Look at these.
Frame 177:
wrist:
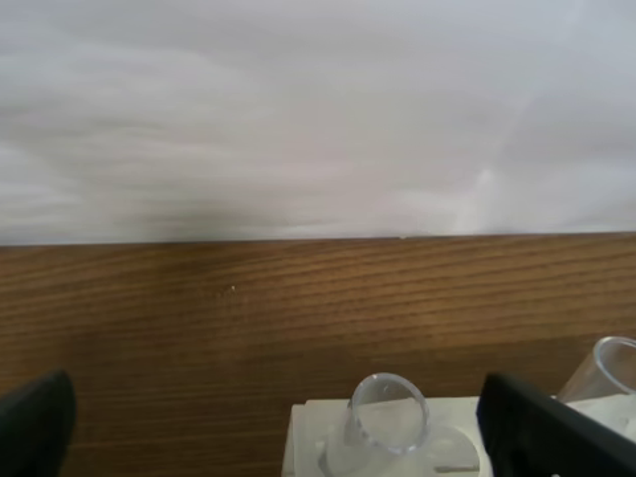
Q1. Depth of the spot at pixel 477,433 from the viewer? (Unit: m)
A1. 0.130 m

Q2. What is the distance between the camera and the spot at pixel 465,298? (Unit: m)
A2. 0.275 m

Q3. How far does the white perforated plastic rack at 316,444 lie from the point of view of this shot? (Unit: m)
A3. 0.127 m

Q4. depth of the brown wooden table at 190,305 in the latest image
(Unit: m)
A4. 0.251 m

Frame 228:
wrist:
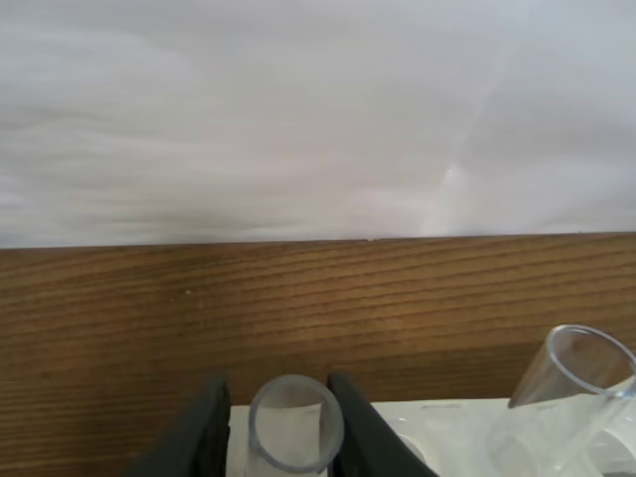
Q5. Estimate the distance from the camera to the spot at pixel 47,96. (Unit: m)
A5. 0.188 m

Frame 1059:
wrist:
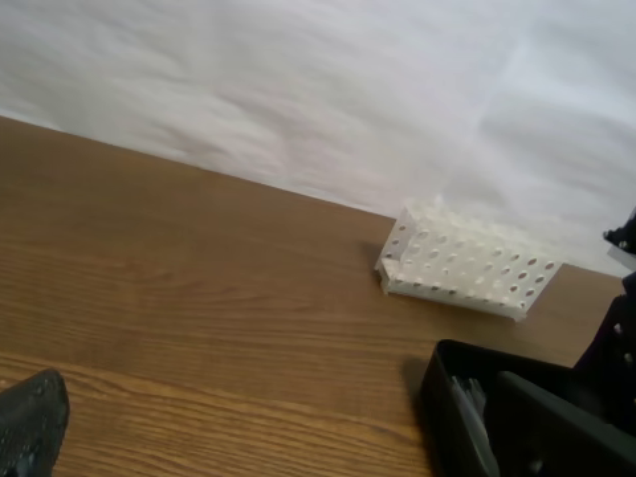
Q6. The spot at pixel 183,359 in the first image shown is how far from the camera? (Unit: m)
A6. 0.229 m

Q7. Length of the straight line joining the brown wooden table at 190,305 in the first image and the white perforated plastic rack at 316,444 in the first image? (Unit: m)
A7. 0.147 m

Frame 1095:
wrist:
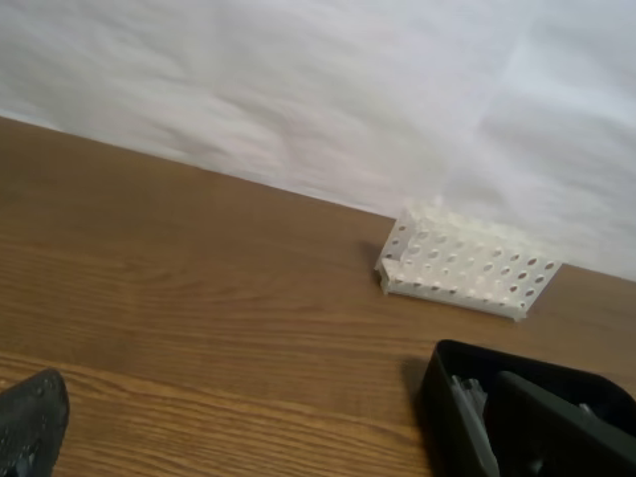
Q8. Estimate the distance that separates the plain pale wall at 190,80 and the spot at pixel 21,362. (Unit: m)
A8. 0.411 m

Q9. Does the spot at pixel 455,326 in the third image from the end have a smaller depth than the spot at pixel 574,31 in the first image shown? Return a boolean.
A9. False

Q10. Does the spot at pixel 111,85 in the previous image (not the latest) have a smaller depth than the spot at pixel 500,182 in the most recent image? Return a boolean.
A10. True

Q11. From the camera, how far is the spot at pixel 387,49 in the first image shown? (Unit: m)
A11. 0.205 m

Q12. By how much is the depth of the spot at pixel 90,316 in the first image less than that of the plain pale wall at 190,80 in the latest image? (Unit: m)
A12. 0.313 m

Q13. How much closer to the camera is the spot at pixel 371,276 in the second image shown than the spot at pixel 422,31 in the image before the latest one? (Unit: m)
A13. 0.283 m

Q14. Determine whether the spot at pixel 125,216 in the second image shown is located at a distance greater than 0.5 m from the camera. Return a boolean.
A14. False

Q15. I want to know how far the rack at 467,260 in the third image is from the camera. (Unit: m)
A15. 0.491 m

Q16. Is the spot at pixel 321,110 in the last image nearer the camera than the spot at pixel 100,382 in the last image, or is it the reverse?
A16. The spot at pixel 100,382 in the last image

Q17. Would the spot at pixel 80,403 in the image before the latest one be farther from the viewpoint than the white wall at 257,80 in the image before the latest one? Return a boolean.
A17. False

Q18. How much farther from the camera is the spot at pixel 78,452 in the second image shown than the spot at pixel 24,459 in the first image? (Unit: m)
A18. 0.102 m

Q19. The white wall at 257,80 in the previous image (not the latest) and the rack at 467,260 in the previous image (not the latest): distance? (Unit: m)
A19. 0.343 m

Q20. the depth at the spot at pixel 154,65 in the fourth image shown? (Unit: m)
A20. 0.537 m

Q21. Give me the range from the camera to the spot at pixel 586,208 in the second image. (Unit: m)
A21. 0.305 m

